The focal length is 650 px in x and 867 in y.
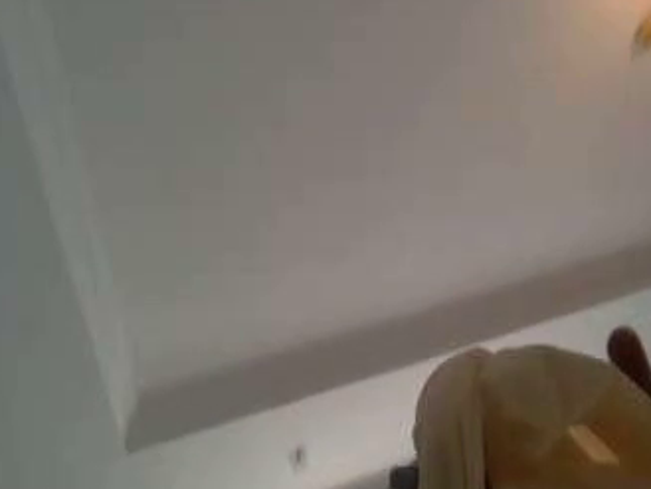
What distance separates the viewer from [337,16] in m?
1.855

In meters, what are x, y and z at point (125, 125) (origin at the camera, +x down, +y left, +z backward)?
(-0.246, 0.544, -1.869)

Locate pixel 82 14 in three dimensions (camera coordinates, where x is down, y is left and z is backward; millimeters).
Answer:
(-413, 576, -1639)

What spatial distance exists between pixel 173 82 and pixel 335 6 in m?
0.473

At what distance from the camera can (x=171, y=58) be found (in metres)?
1.786

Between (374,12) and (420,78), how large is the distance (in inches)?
10.83

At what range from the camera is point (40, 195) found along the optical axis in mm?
1790

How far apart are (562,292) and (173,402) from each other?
1.834 m

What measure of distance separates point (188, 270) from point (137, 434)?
658 mm

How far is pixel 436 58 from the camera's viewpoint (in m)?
2.047

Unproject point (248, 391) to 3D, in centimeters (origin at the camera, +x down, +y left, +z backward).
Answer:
(46.0, 31.3, -273.9)

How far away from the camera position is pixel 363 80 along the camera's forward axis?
2.015 metres

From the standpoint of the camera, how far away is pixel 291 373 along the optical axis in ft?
9.147

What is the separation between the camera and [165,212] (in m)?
2.106

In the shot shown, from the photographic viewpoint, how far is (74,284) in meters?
1.996

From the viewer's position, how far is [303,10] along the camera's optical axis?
71.57 inches

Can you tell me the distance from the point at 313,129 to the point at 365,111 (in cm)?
17.3
